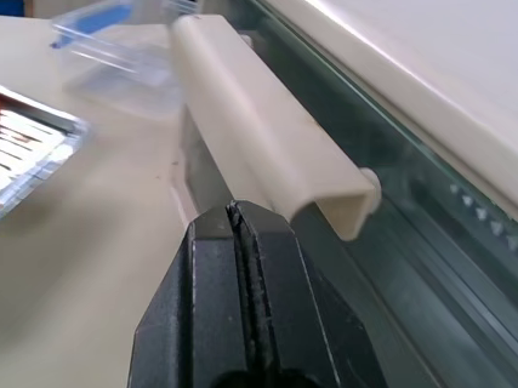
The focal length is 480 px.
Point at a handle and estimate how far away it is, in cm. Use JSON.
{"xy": [261, 124], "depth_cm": 13.6}
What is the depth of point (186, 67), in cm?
18.5
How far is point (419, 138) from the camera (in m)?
0.132
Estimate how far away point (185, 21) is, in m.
0.194
